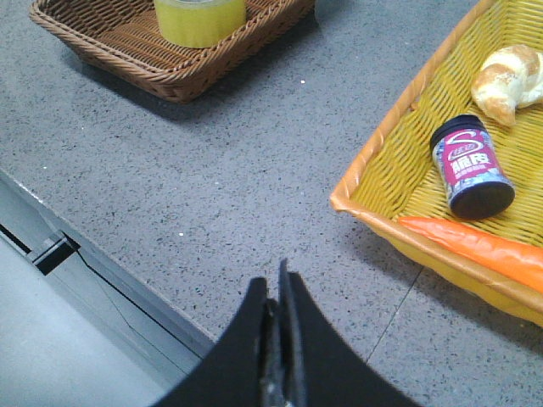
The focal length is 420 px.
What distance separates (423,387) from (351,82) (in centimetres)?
33.1

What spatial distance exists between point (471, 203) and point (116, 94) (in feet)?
1.26

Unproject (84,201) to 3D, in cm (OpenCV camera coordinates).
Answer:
(-16.7, 0.7, 38.0)

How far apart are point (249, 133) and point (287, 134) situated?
0.04m

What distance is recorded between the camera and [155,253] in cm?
34.3

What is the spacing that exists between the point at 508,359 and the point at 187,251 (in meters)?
0.24

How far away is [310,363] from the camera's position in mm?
72

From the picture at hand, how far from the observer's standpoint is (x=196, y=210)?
371 mm

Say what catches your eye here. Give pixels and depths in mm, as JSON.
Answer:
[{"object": "yellow basket", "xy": [382, 170], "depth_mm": 330}]

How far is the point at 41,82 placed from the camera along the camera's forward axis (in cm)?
49.6

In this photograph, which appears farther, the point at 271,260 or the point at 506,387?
the point at 271,260

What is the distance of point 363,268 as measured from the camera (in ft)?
1.09

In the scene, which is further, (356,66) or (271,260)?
(356,66)

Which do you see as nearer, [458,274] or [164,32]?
[458,274]

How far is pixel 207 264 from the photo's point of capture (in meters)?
0.34

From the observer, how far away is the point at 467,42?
0.43 m

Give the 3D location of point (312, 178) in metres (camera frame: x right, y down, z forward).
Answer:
(0.041, -0.014, 0.392)

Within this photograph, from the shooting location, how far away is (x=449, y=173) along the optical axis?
339 mm
